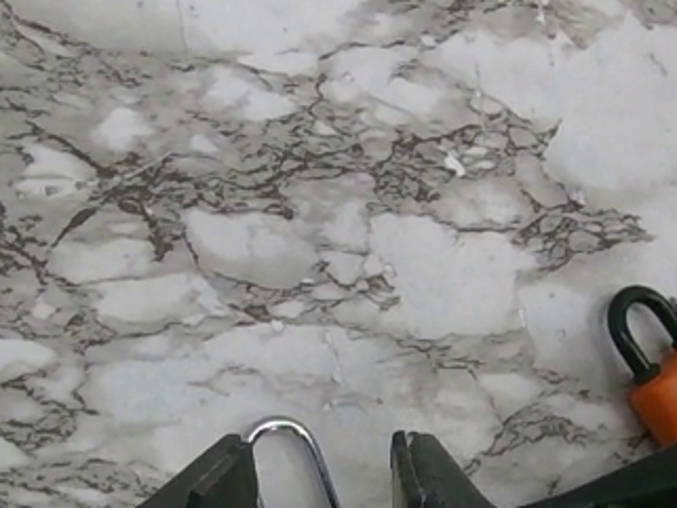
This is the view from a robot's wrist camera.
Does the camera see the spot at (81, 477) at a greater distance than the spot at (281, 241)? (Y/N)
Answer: N
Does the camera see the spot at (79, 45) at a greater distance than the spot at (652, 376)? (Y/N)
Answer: N
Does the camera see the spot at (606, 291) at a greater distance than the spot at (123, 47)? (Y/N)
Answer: Y
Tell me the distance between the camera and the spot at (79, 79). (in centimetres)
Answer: 23.5 cm
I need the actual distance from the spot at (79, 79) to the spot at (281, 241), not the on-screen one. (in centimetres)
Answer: 7.1 cm
